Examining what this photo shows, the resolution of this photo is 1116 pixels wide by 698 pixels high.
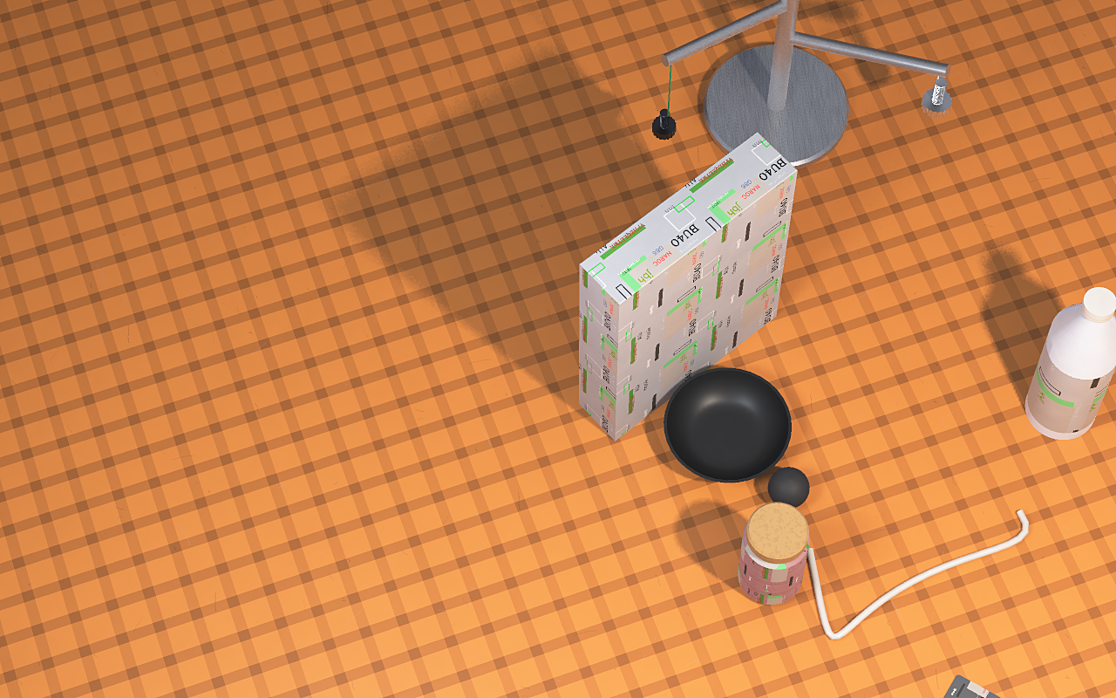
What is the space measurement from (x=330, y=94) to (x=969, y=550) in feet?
2.660

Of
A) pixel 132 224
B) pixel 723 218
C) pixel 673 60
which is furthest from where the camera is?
pixel 132 224

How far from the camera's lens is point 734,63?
270.9 cm

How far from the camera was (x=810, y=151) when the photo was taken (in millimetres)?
2659

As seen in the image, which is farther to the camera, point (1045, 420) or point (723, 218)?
point (1045, 420)

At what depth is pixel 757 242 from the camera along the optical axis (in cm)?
240.1

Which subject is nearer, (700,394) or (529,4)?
(700,394)

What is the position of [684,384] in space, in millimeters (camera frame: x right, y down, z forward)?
(123, 34, 2520)

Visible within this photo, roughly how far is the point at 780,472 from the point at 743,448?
0.060 metres

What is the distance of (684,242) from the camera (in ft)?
7.565

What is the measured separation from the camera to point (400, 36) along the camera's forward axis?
2744 mm

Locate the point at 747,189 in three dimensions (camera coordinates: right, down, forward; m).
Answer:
(0.170, -0.142, 2.330)

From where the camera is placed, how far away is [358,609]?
2.446 m

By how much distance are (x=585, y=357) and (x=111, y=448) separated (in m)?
0.474

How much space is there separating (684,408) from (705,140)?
31.6 cm

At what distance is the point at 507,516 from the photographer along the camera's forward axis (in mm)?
2490

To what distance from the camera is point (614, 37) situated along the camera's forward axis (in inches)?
107.94

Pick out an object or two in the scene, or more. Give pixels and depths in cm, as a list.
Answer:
- jar (773, 553): 234.9 cm
